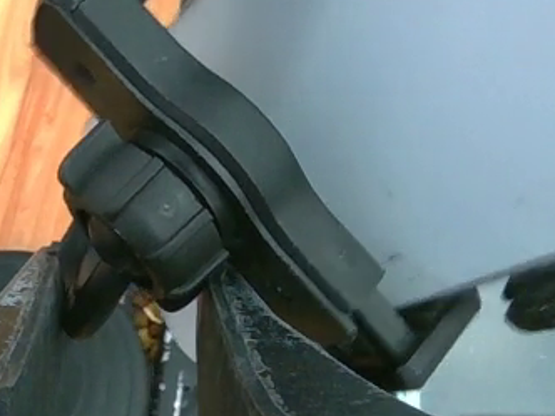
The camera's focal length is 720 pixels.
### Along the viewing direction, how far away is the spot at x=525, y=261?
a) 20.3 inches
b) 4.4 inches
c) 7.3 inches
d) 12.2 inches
b

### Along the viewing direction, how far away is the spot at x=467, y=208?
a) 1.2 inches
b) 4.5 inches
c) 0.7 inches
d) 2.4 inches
b

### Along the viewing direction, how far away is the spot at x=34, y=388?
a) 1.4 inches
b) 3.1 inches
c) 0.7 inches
b

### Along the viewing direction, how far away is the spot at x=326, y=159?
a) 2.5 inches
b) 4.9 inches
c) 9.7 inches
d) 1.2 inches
b

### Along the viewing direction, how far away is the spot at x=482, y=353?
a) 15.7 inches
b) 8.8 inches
a

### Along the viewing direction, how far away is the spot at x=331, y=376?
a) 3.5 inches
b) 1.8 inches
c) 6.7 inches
a

